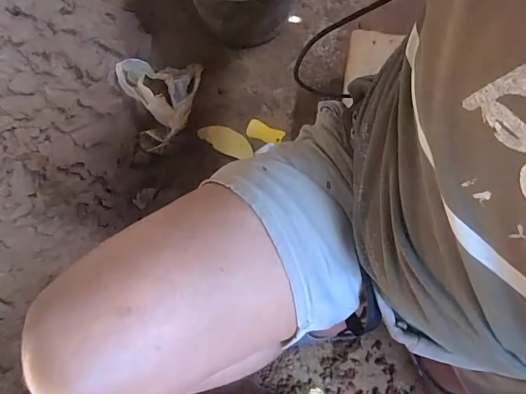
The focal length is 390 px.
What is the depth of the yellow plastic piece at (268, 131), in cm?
80.8
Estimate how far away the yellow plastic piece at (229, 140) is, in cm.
80.2
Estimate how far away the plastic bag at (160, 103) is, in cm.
78.1
